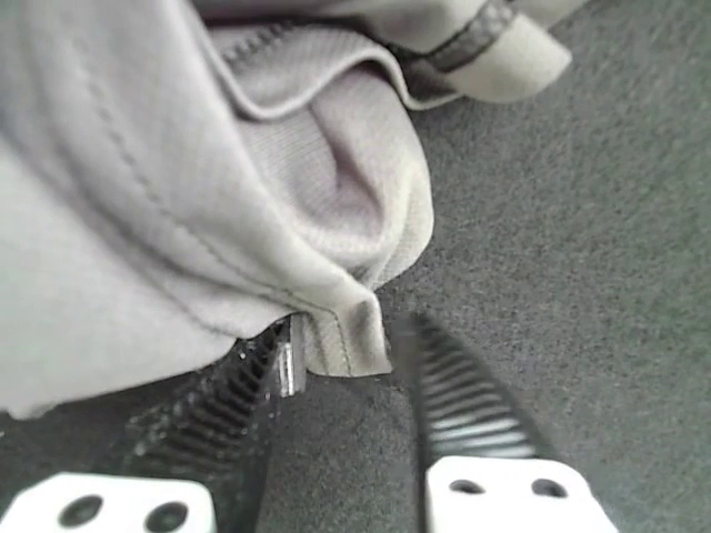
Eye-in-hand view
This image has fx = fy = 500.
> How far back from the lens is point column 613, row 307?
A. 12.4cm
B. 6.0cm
A
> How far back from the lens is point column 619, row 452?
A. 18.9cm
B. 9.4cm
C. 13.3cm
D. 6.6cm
C
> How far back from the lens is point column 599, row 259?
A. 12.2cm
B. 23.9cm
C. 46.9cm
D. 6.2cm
A
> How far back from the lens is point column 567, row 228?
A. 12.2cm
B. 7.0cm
A
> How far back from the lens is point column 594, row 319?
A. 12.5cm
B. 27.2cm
A
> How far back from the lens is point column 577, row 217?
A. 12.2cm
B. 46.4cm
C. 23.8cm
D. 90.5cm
A
